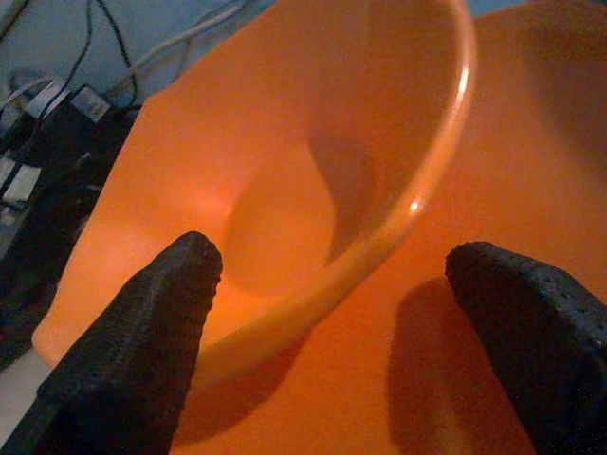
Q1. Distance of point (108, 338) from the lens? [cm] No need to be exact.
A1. The camera is 6 cm from point (108, 338).

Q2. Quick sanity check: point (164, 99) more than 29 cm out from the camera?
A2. No

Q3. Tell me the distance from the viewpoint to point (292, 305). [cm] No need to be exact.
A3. 8 cm from the camera.

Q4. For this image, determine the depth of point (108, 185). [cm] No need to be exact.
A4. 20 cm.

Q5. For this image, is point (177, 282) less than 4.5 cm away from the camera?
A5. No

